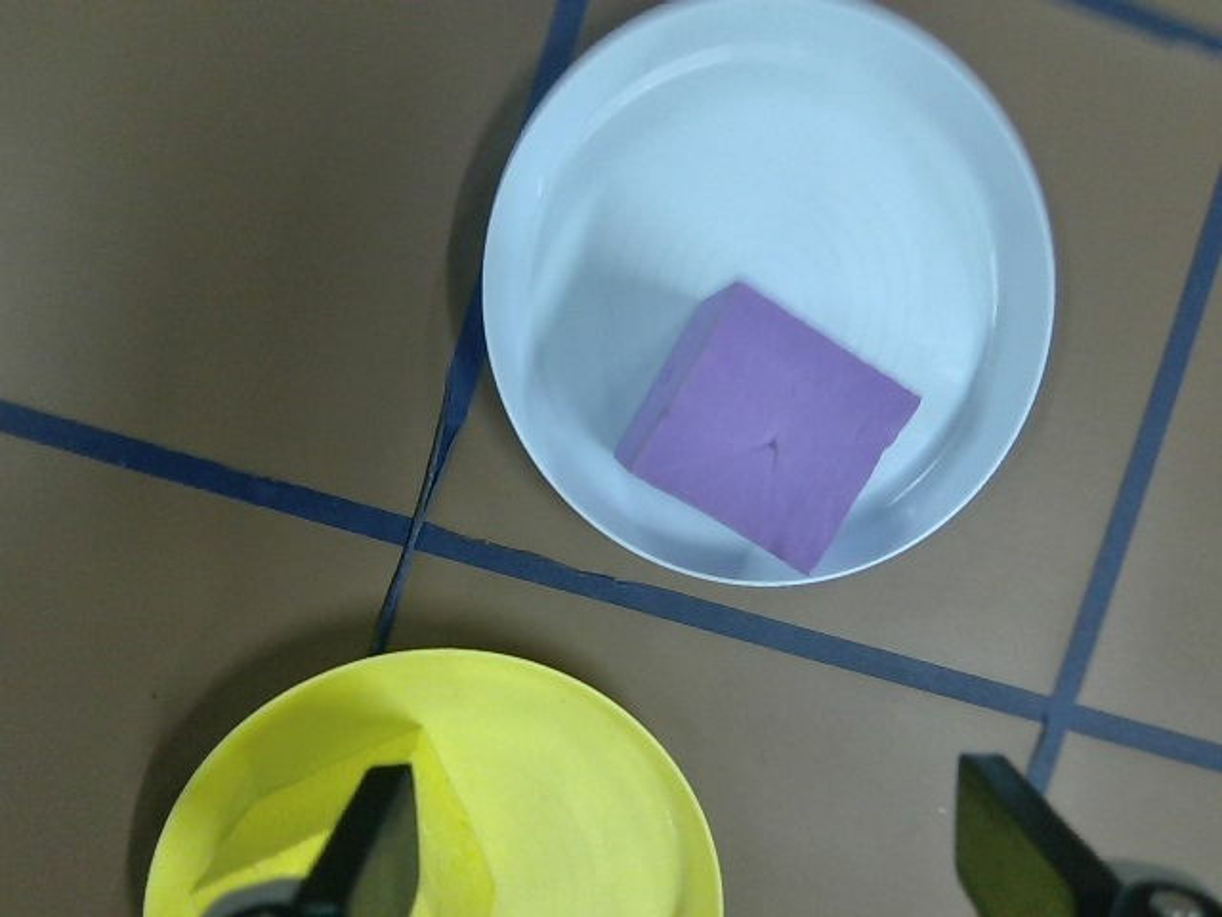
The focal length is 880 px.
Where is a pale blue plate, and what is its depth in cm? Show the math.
Location: (917, 170)
Endpoints: (484, 293), (1054, 293)
Size in the image = 1054 - 484 = 570 px
Real size ≈ 18.9 cm
Depth = focal length × real size / size in the image = 880 × 18.9 / 570 = 29.2 cm
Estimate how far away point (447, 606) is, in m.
0.299
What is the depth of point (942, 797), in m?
0.320
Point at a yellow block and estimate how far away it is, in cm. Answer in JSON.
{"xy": [449, 814], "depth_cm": 29.0}
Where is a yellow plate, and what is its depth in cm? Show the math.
Location: (631, 765)
Endpoints: (188, 783), (688, 783)
Size in the image = 688 - 188 = 500 px
Real size ≈ 16.0 cm
Depth = focal length × real size / size in the image = 880 × 16.0 / 500 = 28.2 cm
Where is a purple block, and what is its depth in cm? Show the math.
Location: (768, 426)
Endpoints: (707, 514), (824, 333)
Size in the image = √((824 - 707)² + (514 - 333)²) = 216 px
Real size ≈ 5.8 cm
Depth = focal length × real size / size in the image = 880 × 5.8 / 216 = 23.6 cm
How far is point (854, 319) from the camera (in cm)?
30.0
